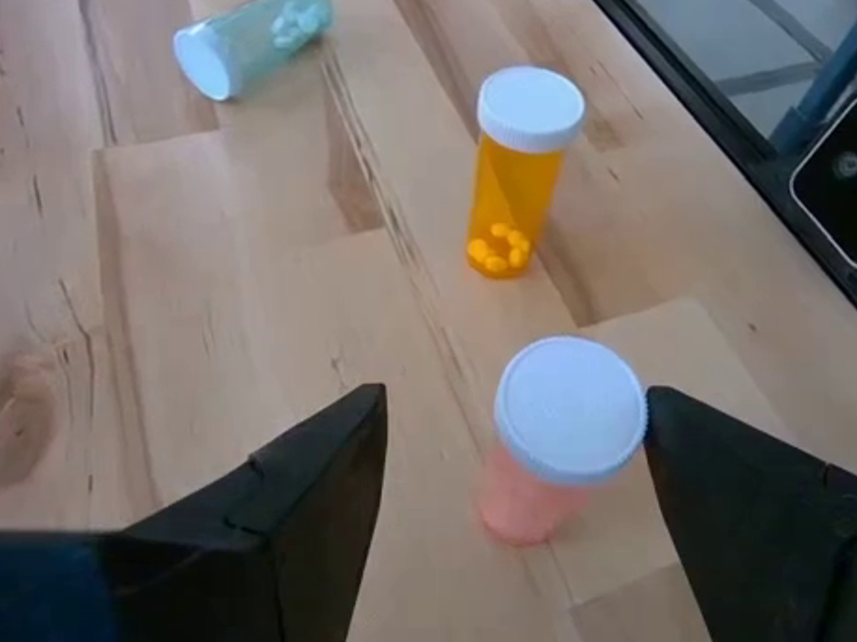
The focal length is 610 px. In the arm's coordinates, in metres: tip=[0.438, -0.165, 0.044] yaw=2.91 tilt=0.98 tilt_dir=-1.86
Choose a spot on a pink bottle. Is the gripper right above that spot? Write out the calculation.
Pink bottle: pixel (566, 442)
Going straight down, the gripper lands at: (528, 416)
Error right in the image ~ 0.005 m
Error up in the image ~ -0.006 m
Image right, in the arm's axes = (cos(yaw), sin(yaw)) = (cos(2.91), sin(2.91)) = (-0.973, 0.230)
Image up, in the arm's axes = (-sin(yaw), cos(yaw)) = (-0.230, -0.973)
Move = error right * image right + error up * image up = 0.005 * (-0.973, 0.230) + (-0.006) * (-0.230, -0.973) = (-0.003, 0.007) m
Target = tip + move = (0.438, -0.165) + (-0.003, 0.007) = (0.435, -0.158) m
Distance to move = sqrt((-0.003)**2 + 0.007**2) = 0.008 m
Lined up (within 0.02 m)? 0.008 < 0.02, so yes
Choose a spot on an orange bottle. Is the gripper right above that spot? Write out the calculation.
Orange bottle: pixel (515, 176)
Going straight down, the gripper lands at: (528, 416)
Error right in the image ~ 0.002 m
Error up in the image ~ 0.074 m
Image right, in the arm's axes = (cos(yaw), sin(yaw)) = (cos(2.91), sin(2.91)) = (-0.973, 0.230)
Image up, in the arm's axes = (-sin(yaw), cos(yaw)) = (-0.230, -0.973)
Move = error right * image right + error up * image up = 0.002 * (-0.973, 0.230) + 0.074 * (-0.230, -0.973) = (-0.019, -0.072) m
Target = tip + move = (0.438, -0.165) + (-0.019, -0.072) = (0.419, -0.237) m
Distance to move = sqrt((-0.019)**2 + (-0.072)**2) = 0.074 m
Lined up (within 0.02 m)? 0.074 >= 0.02, so no
